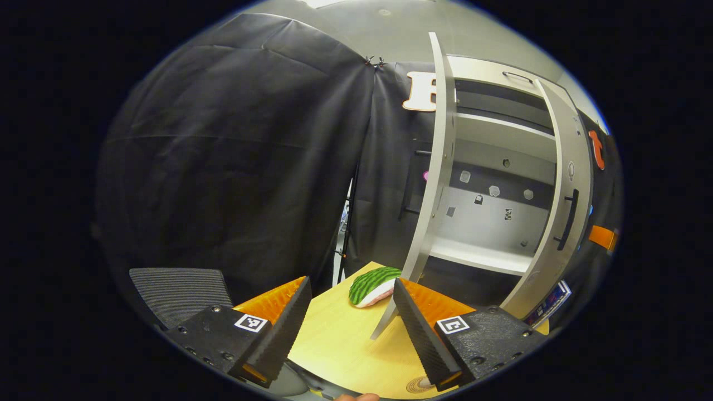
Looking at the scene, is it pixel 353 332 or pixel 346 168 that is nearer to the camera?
pixel 353 332

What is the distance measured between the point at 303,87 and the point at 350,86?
0.878 feet

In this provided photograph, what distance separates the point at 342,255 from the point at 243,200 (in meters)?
0.548

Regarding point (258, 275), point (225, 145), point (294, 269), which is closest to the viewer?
point (225, 145)

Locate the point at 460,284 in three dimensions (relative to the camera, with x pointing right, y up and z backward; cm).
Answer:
(40.6, -36.1, -54.1)

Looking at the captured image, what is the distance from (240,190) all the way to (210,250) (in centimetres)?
21.4

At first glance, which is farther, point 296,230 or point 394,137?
point 394,137

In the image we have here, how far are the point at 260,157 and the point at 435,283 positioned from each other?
78.9cm

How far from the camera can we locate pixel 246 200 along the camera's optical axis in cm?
42.4

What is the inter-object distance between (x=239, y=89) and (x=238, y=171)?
264 mm

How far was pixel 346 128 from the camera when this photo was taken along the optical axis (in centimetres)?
66.7

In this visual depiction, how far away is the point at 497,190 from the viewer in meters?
0.530

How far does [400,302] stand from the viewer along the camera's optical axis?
11.8 centimetres

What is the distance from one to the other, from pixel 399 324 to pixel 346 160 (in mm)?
714

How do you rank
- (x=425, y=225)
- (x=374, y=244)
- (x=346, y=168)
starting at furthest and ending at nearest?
(x=374, y=244)
(x=346, y=168)
(x=425, y=225)

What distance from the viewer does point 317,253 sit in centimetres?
68.5

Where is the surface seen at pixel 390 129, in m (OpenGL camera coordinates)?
(0.155, 0.385, -0.750)

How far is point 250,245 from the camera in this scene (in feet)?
1.471

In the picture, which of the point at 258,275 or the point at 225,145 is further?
the point at 258,275

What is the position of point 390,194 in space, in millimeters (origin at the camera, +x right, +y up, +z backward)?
(147, 44, -772)

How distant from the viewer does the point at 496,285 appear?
47.0 cm

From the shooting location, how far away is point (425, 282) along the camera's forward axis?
2.014ft

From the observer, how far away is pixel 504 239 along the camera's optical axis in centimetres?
50.2
